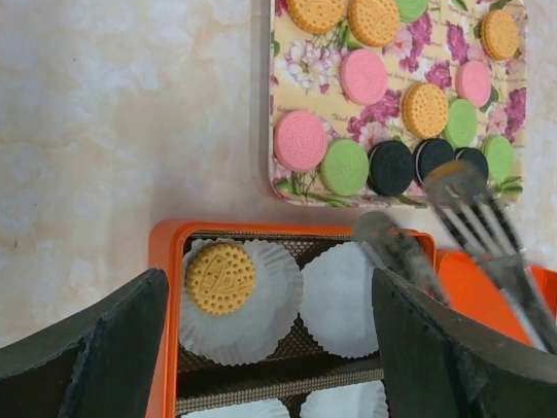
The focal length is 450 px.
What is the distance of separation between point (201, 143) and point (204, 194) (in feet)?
0.113

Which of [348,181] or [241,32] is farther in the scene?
[348,181]

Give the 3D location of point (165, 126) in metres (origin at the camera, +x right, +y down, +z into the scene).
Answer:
(-0.075, -0.054, 0.292)

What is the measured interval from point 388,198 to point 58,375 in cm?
33.9

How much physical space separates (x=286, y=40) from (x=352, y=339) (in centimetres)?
23.8

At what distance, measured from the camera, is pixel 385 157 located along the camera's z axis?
36.6 cm

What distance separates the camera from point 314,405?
33.8 cm

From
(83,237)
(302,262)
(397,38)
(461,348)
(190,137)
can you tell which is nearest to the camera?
(461,348)

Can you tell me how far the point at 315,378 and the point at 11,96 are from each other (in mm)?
259

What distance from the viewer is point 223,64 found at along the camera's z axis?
0.312m

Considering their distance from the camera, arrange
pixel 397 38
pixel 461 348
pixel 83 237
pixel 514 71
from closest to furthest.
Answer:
pixel 461 348, pixel 83 237, pixel 397 38, pixel 514 71

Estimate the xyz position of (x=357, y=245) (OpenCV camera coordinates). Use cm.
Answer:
(6.2, 2.9, 35.0)

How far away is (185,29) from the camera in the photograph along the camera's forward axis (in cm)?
29.8

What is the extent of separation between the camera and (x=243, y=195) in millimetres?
321

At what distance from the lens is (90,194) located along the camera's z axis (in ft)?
0.884

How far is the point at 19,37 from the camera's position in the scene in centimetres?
24.9

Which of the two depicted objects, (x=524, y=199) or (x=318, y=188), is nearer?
(x=318, y=188)

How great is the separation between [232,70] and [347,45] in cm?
10.4

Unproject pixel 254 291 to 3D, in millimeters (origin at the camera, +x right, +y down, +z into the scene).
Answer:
(-17, 59, 316)

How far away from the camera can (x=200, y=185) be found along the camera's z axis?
305 millimetres

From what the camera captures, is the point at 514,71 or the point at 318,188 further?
the point at 514,71

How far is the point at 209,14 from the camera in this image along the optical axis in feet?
1.005

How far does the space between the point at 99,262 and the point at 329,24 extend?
0.237 metres
